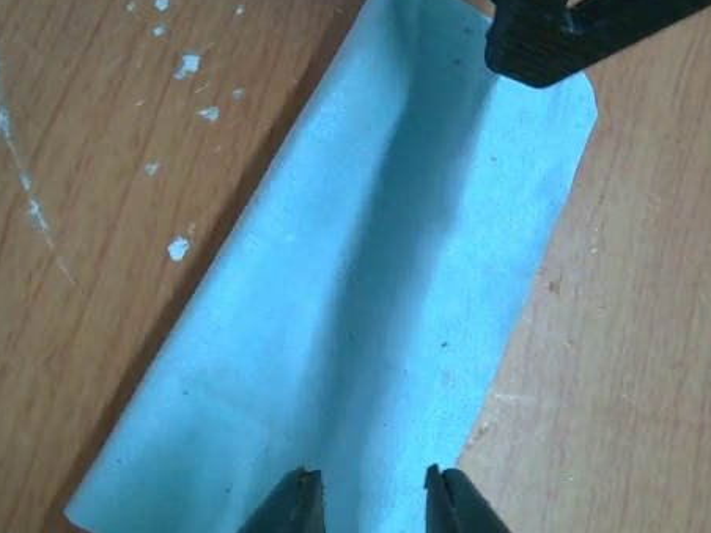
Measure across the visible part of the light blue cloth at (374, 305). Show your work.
True span ≈ 6.5 cm
Endpoints: (237, 225), (494, 375)
Span in pixels = √((494 - 237)² + (375 - 225)²) = 298 px
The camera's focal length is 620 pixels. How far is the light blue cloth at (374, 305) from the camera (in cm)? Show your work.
Depth = focal length × true span / span in pixels = 620 × 6.5 / 298 = 13.5 cm
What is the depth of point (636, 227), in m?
0.154
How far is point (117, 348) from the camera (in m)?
0.122
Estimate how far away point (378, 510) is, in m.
0.126
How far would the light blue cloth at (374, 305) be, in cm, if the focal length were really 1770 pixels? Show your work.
Depth = focal length × true span / span in pixels = 1770 × 6.5 / 298 = 38.6 cm
